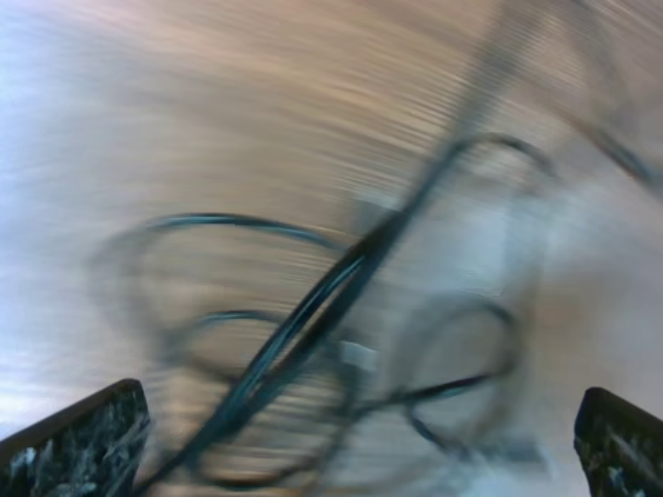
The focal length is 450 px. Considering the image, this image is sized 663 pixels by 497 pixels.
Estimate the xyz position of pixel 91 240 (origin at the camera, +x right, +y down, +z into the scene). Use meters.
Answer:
(-0.091, -0.003, 0.179)

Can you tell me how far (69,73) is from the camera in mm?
168

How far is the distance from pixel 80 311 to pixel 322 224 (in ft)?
0.337

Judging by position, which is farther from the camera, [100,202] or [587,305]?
[587,305]

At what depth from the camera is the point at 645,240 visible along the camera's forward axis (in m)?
0.270

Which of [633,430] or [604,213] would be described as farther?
[604,213]

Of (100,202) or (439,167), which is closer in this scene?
(100,202)

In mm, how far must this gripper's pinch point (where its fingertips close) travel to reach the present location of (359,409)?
140

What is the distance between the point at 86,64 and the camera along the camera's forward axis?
0.169 m

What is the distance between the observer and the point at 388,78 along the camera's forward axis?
0.203m

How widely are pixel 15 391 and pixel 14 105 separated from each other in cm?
10.6

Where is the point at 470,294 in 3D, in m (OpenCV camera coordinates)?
(0.075, 0.025, 0.236)

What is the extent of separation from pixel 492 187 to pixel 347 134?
0.084 meters

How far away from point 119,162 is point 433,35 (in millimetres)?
148

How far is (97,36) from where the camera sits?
16.9cm

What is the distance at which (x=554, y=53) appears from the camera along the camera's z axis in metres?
0.227

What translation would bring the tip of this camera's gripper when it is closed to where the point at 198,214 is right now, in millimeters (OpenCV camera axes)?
(-61, -48, 94)

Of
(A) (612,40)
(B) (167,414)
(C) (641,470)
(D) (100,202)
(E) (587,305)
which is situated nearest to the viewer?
(C) (641,470)

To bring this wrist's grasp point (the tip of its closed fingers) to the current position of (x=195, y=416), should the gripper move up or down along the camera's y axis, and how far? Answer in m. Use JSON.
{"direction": "down", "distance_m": 0.040}

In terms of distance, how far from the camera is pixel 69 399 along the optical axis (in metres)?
0.186

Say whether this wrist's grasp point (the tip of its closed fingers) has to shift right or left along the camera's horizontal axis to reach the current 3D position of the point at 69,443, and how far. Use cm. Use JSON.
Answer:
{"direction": "left", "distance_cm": 4.9}

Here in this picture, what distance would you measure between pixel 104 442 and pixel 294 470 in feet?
0.517

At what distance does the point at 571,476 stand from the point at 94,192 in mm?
322

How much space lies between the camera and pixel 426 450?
0.244 metres

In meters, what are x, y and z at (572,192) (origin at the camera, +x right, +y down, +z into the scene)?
(0.138, -0.032, 0.246)

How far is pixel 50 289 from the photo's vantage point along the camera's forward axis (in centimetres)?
17.8

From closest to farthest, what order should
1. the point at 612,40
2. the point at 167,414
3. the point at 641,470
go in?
1. the point at 641,470
2. the point at 167,414
3. the point at 612,40
